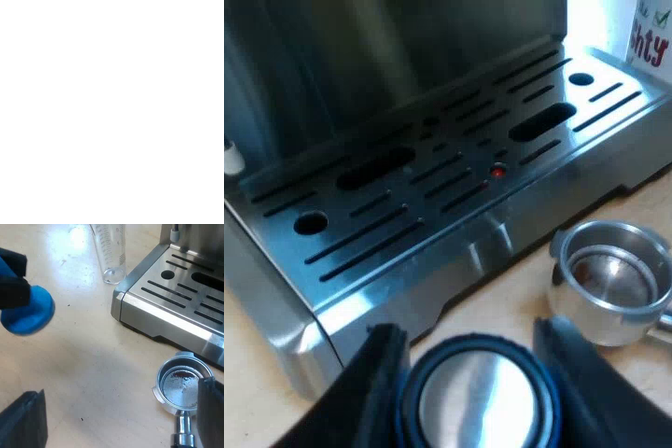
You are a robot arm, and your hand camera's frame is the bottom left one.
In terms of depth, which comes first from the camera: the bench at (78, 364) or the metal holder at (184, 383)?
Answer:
Should be the metal holder.
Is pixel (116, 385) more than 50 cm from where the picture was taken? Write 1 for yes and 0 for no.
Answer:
0
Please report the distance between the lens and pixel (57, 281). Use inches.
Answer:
19.6 in, roughly.
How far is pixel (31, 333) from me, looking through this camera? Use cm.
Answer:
Its depth is about 25.6 cm.
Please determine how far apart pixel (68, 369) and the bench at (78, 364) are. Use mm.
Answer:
16 mm or so.
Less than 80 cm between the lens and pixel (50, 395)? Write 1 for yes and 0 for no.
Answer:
1
